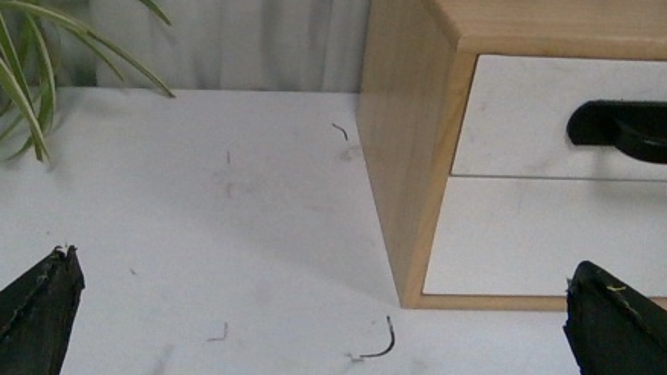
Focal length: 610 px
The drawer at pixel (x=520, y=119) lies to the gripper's right.
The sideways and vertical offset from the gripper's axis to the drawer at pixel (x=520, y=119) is 0.14 metres to the right and 0.10 metres down.
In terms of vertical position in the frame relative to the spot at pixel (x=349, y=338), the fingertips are further up.
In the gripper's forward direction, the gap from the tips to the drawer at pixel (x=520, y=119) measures 0.22 metres.
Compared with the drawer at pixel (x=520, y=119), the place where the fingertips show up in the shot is lower.
